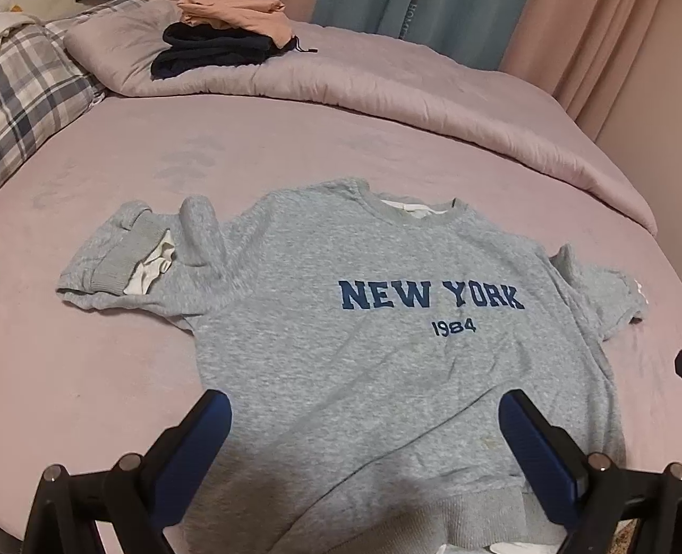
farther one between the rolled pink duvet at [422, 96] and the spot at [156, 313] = the rolled pink duvet at [422, 96]
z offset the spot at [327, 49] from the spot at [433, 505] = 542 millimeters
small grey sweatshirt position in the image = [368, 356]
